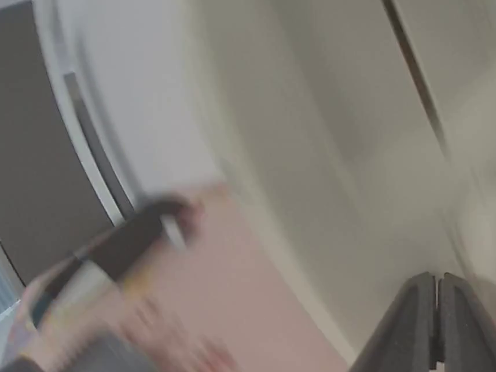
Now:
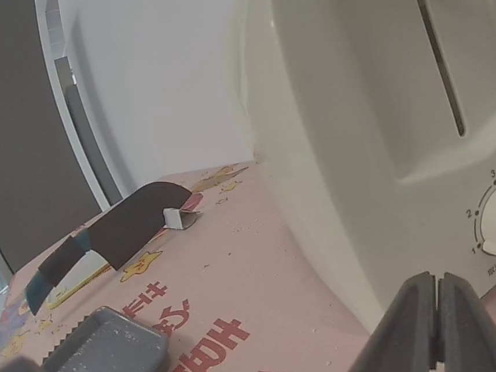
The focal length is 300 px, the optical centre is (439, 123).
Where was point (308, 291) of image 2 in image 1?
[293, 313]
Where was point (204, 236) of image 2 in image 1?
[199, 247]
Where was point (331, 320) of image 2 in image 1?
[313, 348]
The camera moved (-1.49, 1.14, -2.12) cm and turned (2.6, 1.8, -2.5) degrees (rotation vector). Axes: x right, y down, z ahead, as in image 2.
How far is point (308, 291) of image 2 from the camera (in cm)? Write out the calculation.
Match in image 1: (293, 313)
Lens distortion: too large to triangulate
Depth by eye ≈ 16.1 cm
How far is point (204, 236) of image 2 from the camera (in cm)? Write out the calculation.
Match in image 1: (199, 247)
Lens distortion: too large to triangulate
Depth by eye ≈ 26.1 cm
